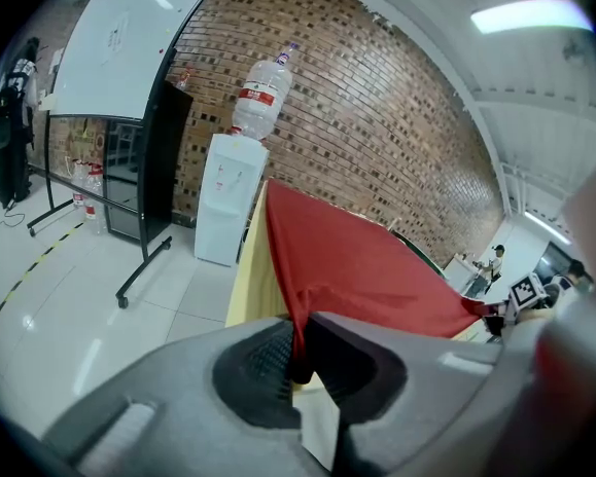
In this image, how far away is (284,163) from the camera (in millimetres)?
1149

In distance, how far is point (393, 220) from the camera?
1562 millimetres

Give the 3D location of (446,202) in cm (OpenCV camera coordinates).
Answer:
(195.0, -49.0, 154.0)

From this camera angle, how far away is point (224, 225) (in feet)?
3.05

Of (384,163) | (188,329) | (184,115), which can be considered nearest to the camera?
(188,329)

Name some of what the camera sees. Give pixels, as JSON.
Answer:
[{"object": "water dispenser", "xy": [229, 196]}]

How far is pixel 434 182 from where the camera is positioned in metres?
1.38

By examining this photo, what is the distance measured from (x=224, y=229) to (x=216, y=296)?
422mm

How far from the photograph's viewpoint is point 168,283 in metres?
0.79

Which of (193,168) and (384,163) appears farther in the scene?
(384,163)

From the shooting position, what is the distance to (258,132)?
2.609ft

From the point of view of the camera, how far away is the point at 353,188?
1.33 metres

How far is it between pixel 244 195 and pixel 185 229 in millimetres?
833

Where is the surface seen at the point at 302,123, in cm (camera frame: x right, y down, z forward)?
(2.3, -85.4, 100.5)

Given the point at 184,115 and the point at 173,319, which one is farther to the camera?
the point at 184,115

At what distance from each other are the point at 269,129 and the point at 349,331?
1055 millimetres

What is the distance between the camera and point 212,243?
3.213ft

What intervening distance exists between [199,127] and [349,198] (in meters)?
1.38
